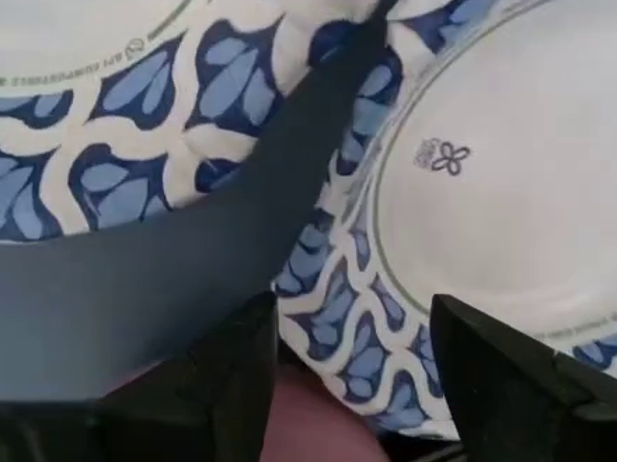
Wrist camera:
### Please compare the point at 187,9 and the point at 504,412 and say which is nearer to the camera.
The point at 504,412

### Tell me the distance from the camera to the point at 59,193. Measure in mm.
93 millimeters

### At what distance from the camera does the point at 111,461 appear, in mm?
36 millimeters

